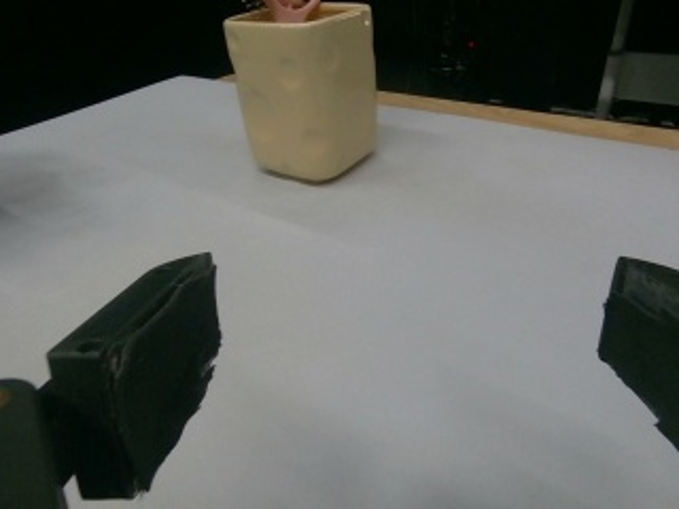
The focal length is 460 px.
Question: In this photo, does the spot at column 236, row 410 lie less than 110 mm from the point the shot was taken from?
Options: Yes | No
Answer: No

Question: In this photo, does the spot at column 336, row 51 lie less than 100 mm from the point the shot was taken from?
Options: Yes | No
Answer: No

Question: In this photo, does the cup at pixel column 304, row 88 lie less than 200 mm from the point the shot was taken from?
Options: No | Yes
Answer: No

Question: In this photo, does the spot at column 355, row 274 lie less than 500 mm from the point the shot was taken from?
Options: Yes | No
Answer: Yes

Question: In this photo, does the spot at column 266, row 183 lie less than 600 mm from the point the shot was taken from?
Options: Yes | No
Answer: Yes

